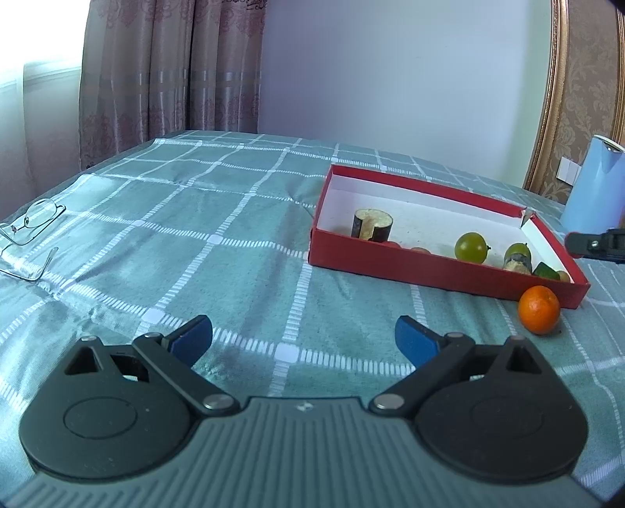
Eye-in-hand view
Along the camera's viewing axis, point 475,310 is 0.211 metres out.
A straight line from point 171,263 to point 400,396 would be 0.207 metres long.
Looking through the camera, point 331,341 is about 0.174 metres away.
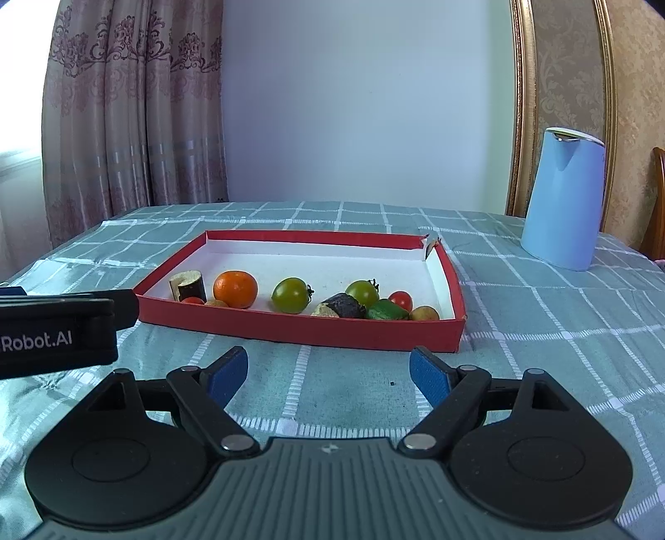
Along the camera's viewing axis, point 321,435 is 0.178 metres out.
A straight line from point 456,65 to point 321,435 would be 1.198 metres long.
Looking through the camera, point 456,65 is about 0.864 metres away.
